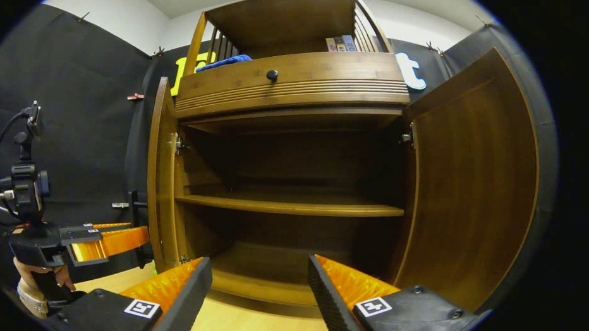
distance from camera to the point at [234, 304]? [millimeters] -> 442 millimeters
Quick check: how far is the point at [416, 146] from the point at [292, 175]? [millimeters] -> 504 millimeters
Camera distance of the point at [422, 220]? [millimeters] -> 287 millimeters
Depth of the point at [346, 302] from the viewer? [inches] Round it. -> 3 inches
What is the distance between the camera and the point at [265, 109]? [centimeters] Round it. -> 42 centimeters
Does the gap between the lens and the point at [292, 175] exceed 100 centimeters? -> No
